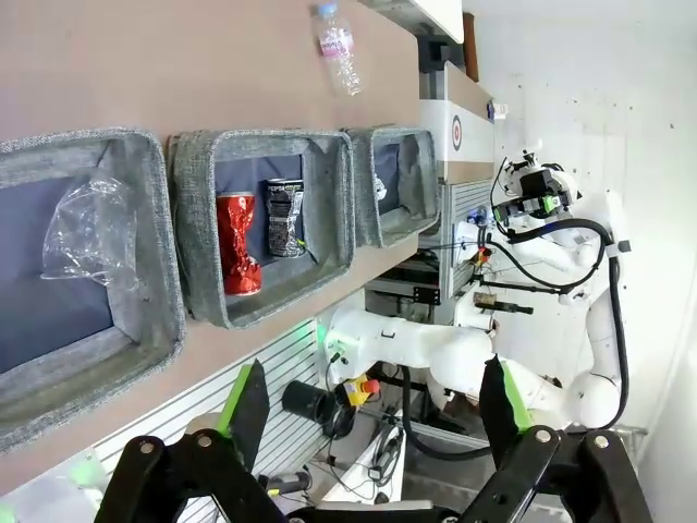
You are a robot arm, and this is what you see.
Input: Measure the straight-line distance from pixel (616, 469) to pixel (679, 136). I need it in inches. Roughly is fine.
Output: I'd say 154 in.
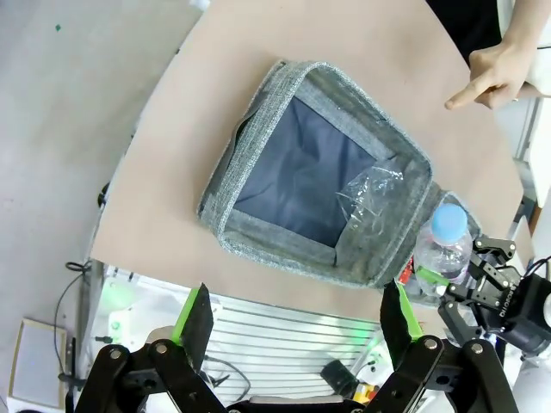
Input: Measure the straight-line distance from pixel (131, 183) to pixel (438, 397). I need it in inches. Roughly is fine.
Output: I'd say 38 in.
